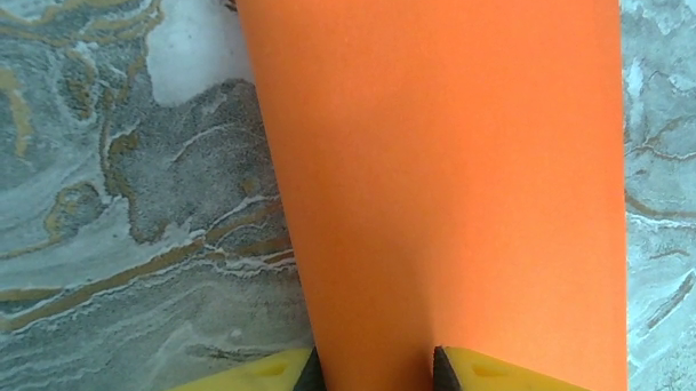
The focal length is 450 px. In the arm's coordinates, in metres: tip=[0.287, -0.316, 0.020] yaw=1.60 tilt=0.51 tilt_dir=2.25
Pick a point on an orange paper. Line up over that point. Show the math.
Orange paper: pixel (457, 145)
Where the gripper would land: (377, 371)
Offset right in the picture ≈ 0.017 m
Offset up in the picture ≈ 0.047 m
Picture right, in the arm's axes = (cos(yaw), sin(yaw)) = (cos(1.60), sin(1.60)) = (-0.029, 1.000)
Picture up, in the arm's axes = (-sin(yaw), cos(yaw)) = (-1.000, -0.029)
Move = offset right * picture right + offset up * picture up = 0.017 * (-0.029, 1.000) + 0.047 * (-1.000, -0.029) = (-0.047, 0.016) m
Target = tip + move = (0.287, -0.316) + (-0.047, 0.016) = (0.240, -0.300) m
Distance to move = sqrt((-0.047)^2 + 0.016^2) = 0.050 m
Lined up already (within 0.02 m)? 0.050 >= 0.02, so no
